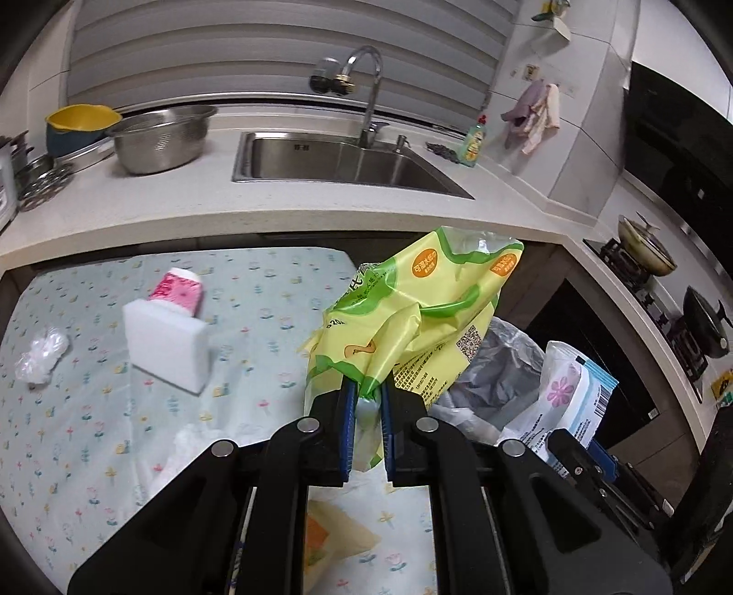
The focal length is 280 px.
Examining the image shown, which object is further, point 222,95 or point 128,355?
point 222,95

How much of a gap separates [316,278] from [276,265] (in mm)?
66

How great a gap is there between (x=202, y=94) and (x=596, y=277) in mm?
1372

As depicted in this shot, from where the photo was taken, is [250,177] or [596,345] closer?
[250,177]

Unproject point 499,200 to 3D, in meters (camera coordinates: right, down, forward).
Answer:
(0.391, -0.287, 0.740)

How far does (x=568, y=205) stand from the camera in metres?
0.877

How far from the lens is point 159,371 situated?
0.744 feet

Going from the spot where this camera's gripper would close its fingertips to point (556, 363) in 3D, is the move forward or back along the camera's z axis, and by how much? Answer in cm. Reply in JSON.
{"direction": "forward", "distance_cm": 4.5}

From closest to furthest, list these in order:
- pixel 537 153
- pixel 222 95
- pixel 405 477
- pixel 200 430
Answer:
pixel 405 477, pixel 200 430, pixel 222 95, pixel 537 153

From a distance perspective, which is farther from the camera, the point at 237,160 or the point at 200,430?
the point at 237,160

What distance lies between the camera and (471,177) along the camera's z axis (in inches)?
32.86

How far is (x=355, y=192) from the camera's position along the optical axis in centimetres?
50.2

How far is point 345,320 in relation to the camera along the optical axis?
0.122 m

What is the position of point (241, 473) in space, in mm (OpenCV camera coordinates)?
(-36, 51, 64)

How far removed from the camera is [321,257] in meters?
0.447

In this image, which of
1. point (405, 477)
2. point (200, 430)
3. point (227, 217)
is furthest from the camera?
point (227, 217)

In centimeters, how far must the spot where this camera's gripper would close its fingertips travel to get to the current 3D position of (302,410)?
16.8

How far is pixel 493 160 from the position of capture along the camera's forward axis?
997 millimetres

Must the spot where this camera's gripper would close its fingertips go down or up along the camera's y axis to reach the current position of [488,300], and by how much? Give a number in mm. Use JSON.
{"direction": "up", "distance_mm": 33}

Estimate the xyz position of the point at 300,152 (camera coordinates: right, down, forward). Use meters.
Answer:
(-0.209, -0.456, 0.786)

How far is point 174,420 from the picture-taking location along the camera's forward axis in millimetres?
213

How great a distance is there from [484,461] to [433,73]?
118.7cm

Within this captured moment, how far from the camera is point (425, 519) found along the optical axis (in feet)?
0.663

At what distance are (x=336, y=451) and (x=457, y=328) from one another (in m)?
0.080

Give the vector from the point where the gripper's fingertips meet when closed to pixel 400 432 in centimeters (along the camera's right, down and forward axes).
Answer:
(1.0, 0.7, -5.1)

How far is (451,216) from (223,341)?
46.4 centimetres

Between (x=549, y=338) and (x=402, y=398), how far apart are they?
3.355 ft
